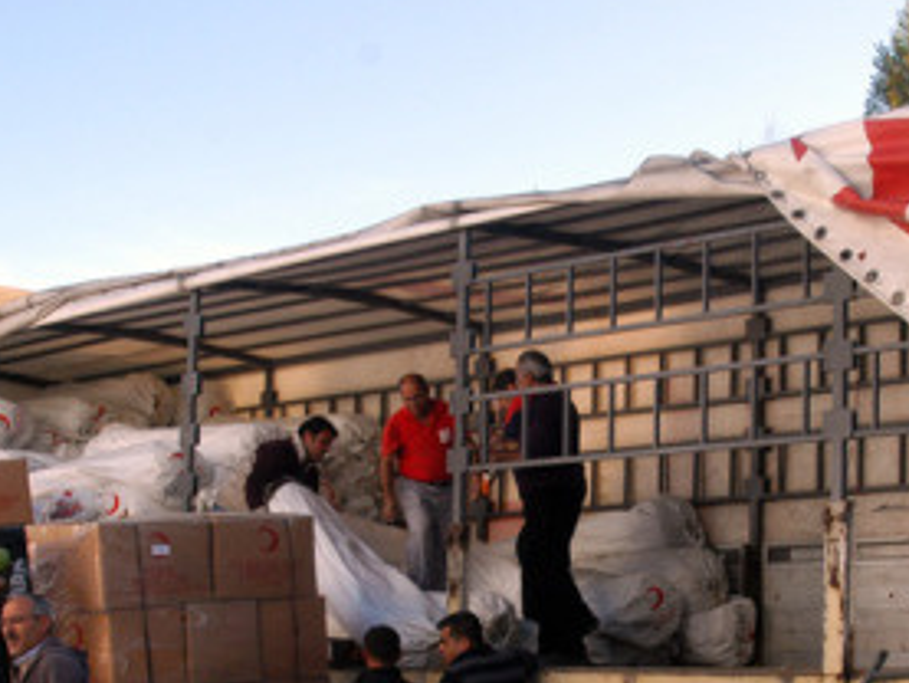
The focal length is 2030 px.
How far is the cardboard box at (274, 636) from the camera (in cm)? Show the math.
Opposite edges: (271, 601), (271, 680)
Real size: about 38.6 cm
Apparent size = 680 - 601 = 79 px
Depth = focal length * real size / apparent size = 2030 * 38.6 / 79 = 991.9 cm
